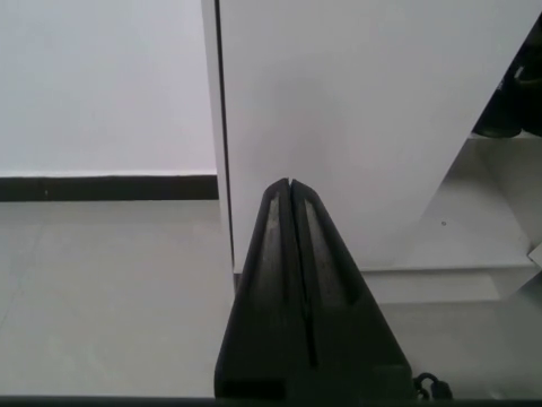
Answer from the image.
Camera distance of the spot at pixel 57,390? Somewhere near 47.3 centimeters.
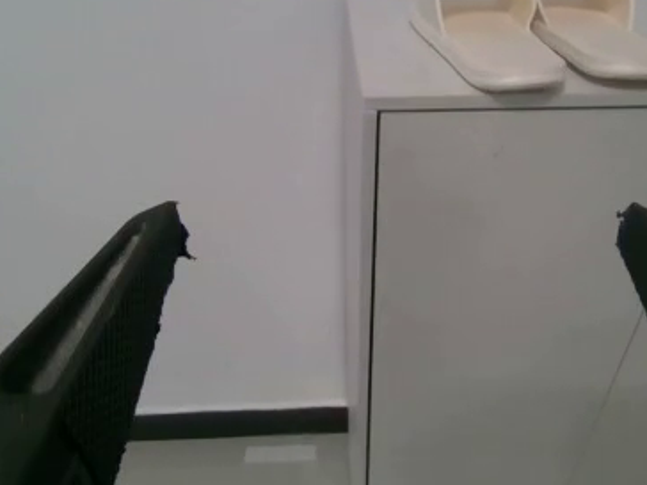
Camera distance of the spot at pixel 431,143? Somewhere near 33.9 centimeters.
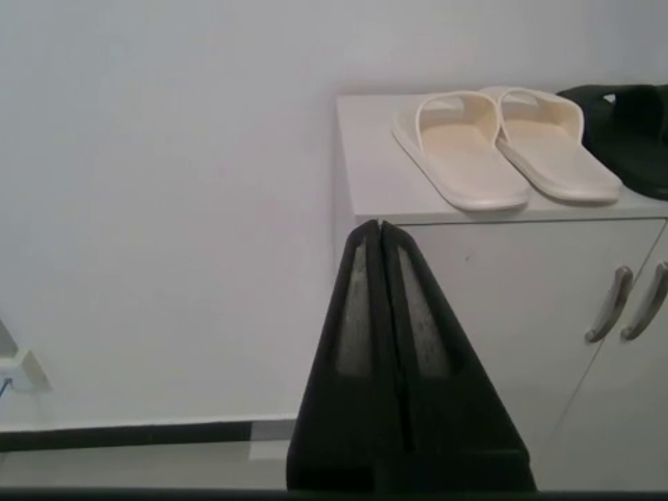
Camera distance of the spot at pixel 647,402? Somewhere near 45.4 centimeters.
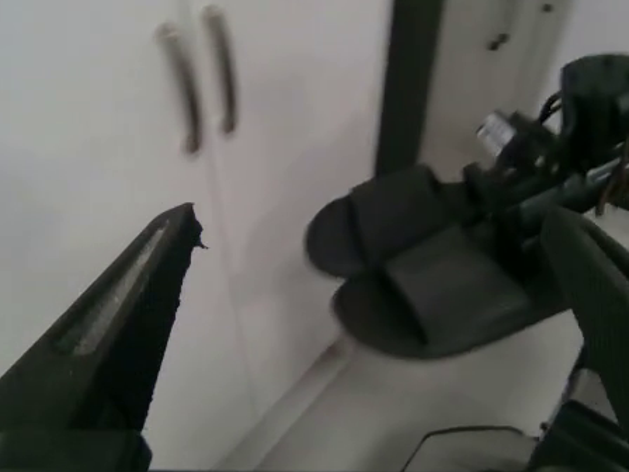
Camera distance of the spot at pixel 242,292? Somewhere near 37.9 centimeters.
